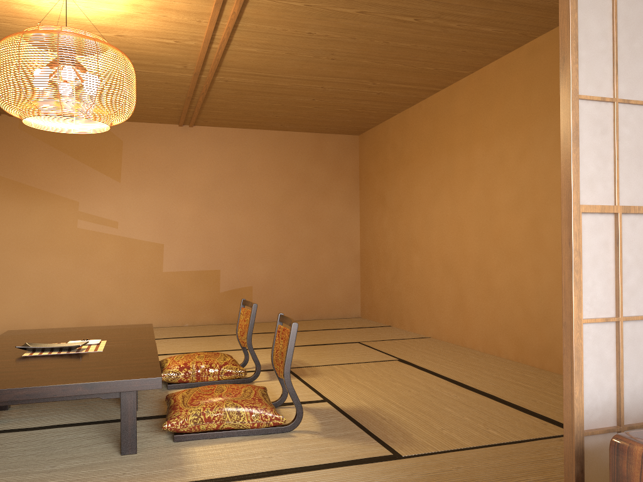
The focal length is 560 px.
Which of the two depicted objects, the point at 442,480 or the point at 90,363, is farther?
the point at 90,363

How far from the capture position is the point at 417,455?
243 centimetres

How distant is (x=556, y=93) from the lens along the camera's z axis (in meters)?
4.02

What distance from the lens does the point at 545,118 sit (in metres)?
4.12

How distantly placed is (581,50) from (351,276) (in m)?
4.97

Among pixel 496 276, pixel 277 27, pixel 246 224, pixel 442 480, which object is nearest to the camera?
pixel 442 480

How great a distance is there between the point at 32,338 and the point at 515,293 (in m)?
3.55

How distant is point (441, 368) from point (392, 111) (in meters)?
3.26

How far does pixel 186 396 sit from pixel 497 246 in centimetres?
295

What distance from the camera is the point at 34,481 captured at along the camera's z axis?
219 centimetres

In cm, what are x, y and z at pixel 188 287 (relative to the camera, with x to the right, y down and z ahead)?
(-166, 44, 693)

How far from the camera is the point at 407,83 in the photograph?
530 centimetres

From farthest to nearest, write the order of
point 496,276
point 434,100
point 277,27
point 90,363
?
1. point 434,100
2. point 496,276
3. point 277,27
4. point 90,363

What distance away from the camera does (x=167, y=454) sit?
248 centimetres

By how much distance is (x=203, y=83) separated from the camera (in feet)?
17.2

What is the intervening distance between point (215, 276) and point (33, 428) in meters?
4.22

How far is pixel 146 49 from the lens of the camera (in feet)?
14.3

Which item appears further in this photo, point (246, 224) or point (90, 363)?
point (246, 224)

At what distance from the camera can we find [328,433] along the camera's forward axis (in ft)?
8.99

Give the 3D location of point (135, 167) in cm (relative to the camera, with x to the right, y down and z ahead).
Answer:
(-225, -103, 675)

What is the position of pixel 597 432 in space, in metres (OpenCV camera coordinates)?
(0.73, 0.48, 1.47)

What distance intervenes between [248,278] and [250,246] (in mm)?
421

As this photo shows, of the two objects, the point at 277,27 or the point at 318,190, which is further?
the point at 318,190
